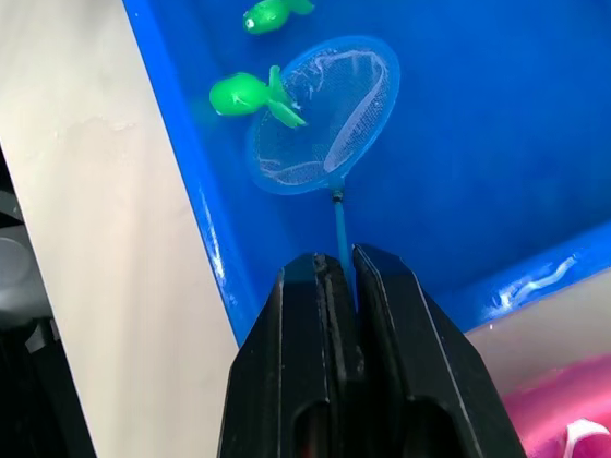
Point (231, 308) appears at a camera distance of 127 mm.
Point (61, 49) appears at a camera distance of 296 mm.
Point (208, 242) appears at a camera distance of 140 mm.
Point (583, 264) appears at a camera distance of 116 mm.
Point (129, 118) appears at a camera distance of 262 mm.
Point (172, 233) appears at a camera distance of 233 mm.
